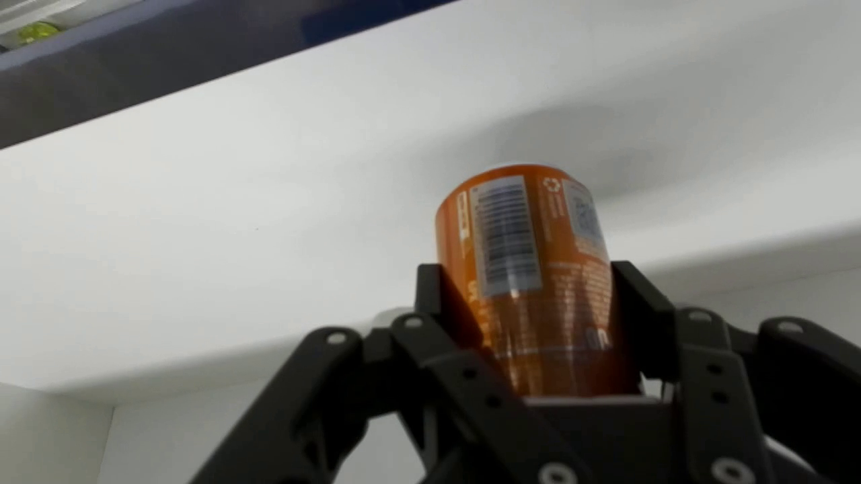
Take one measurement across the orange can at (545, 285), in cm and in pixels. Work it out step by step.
True span ≈ 4.5 cm
Edges: (466, 306), (611, 268)
Span in pixels = √((611 − 466)² + (306 − 268)²) = 150 px
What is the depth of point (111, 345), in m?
0.37
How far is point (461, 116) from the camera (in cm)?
19.9
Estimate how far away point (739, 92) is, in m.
0.20
